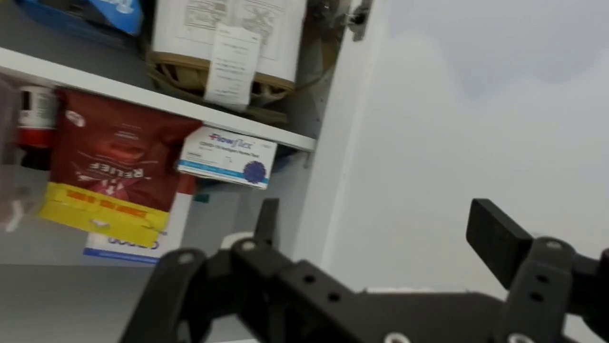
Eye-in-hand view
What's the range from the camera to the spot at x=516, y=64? 11.0 inches
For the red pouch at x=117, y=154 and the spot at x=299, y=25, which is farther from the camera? The spot at x=299, y=25
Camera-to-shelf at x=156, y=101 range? 14.8 inches
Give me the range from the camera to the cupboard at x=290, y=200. 20.4 inches
